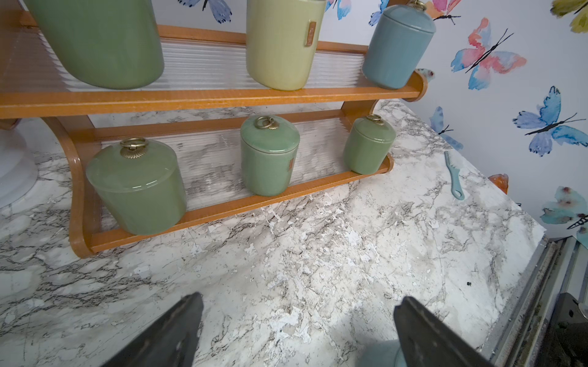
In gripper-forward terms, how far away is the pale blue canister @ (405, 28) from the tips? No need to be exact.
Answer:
About 25 cm, forward only.
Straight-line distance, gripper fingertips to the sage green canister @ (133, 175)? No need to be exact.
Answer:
Something like 19 cm.
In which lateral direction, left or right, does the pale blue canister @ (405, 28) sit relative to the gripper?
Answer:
Pretty sure it's right.
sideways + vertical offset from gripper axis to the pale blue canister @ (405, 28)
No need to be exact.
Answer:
The gripper should go 14 cm to the right and 14 cm up.
